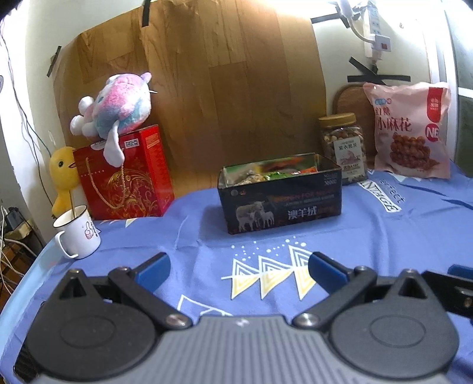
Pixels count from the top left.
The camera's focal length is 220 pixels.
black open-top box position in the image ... column 281, row 201
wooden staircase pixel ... no wooden staircase visible
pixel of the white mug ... column 78, row 233
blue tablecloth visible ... yes
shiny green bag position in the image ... no shiny green bag in view
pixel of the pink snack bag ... column 411, row 130
